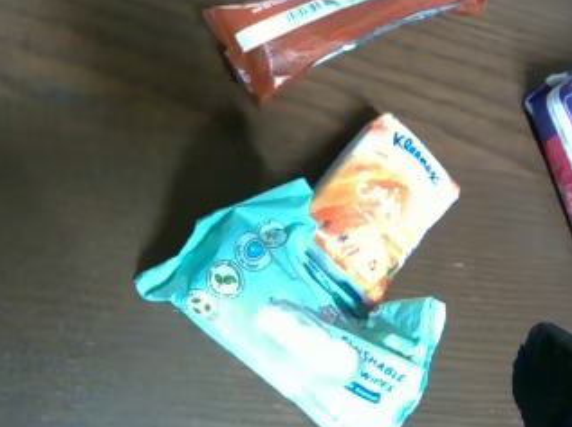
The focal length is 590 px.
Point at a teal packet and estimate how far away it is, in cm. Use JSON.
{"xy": [343, 361], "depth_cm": 21.2}
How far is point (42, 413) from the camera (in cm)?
21.6
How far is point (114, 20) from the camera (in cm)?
26.8
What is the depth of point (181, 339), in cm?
23.9
